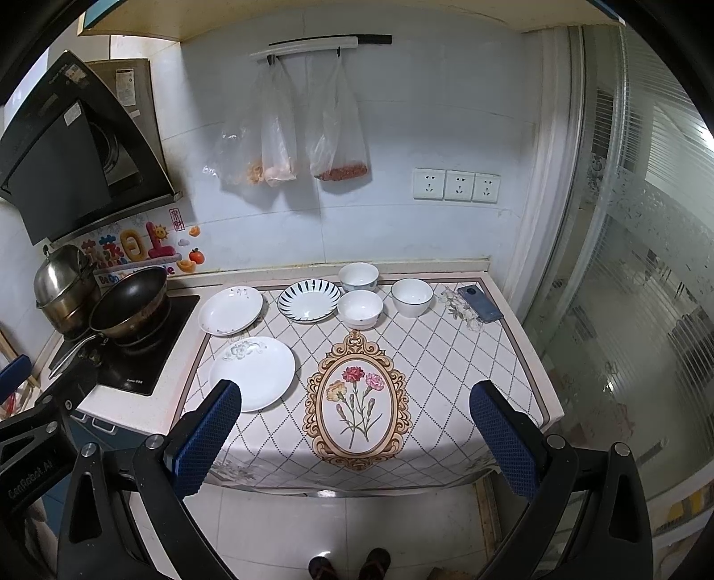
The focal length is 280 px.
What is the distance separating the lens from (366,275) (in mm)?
767

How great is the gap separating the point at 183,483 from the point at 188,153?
81.1 cm

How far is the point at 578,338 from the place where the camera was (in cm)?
56.1

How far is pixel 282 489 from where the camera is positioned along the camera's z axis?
0.616 m

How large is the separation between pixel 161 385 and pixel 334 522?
0.884 metres

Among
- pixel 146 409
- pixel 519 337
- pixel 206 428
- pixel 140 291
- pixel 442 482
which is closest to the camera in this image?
pixel 206 428

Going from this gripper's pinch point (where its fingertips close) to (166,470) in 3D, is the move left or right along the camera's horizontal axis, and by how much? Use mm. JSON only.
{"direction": "left", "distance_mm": 60}

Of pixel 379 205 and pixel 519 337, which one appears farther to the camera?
pixel 379 205

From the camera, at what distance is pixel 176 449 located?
65 mm

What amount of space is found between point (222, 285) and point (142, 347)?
350mm

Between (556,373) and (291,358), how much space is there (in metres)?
0.753

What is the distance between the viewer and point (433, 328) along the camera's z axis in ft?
2.258

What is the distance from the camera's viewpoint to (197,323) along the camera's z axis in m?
0.726

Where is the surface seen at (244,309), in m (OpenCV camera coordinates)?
(-0.329, 0.020, 0.767)

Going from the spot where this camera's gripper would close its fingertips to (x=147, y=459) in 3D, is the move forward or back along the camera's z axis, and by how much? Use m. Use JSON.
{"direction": "back", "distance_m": 0.073}

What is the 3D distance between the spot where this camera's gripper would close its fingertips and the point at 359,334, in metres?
0.553

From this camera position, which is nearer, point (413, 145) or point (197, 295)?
point (413, 145)

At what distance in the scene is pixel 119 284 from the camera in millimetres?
683

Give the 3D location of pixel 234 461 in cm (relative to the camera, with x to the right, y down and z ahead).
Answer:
(-26.3, 34.5, 48.4)

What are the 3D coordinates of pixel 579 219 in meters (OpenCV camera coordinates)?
(0.573, -0.214, 0.512)

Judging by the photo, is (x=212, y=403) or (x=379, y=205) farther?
(x=379, y=205)

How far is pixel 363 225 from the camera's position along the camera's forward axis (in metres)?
0.773

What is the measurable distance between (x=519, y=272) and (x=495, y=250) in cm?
14.1

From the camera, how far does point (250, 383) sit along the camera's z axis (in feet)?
1.877

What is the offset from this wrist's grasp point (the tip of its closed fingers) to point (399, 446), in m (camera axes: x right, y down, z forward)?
(0.078, 0.231, 0.330)

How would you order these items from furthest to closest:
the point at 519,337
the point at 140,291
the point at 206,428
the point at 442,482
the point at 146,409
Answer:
the point at 140,291
the point at 519,337
the point at 442,482
the point at 146,409
the point at 206,428

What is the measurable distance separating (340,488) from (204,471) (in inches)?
26.20
